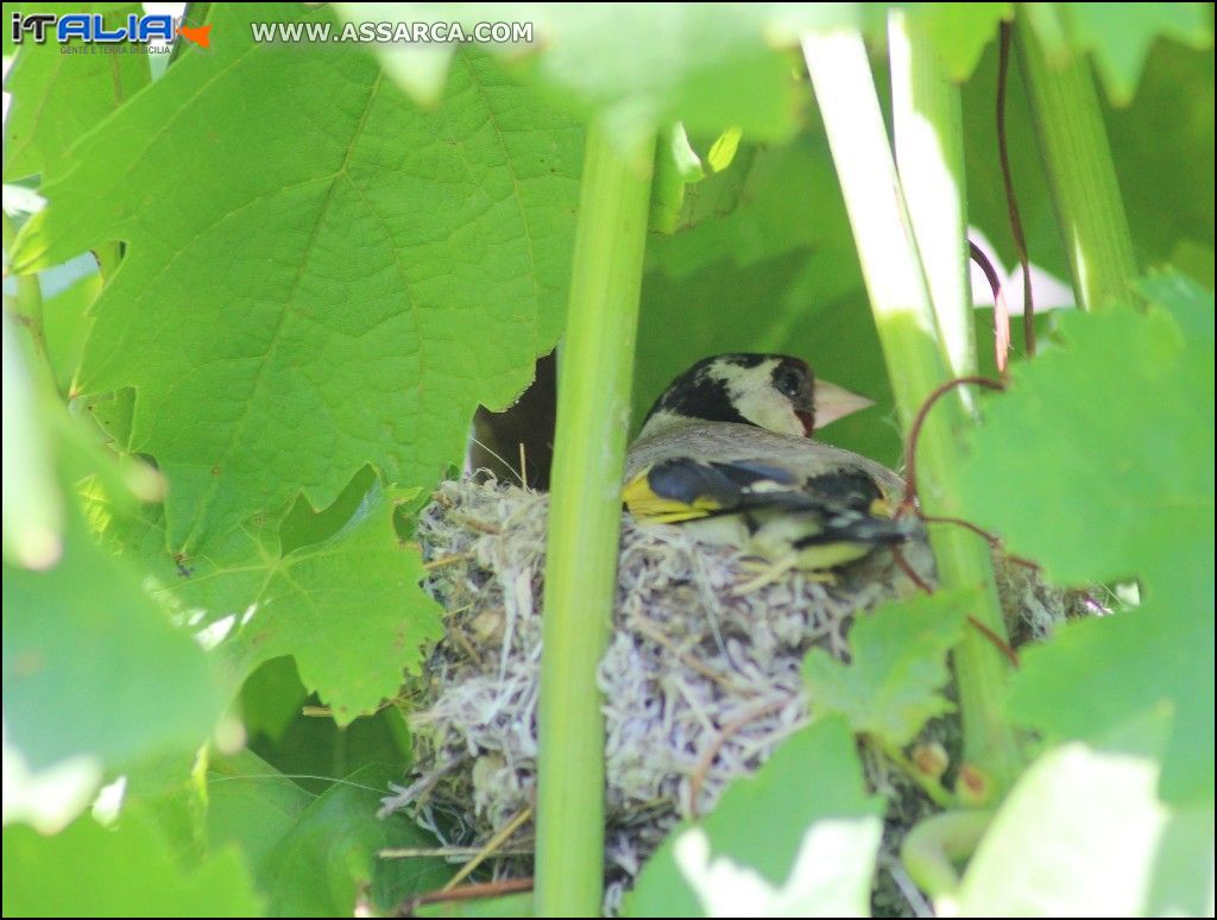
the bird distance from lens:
35.5cm.
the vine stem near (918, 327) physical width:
0.9cm.
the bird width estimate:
4.8cm.
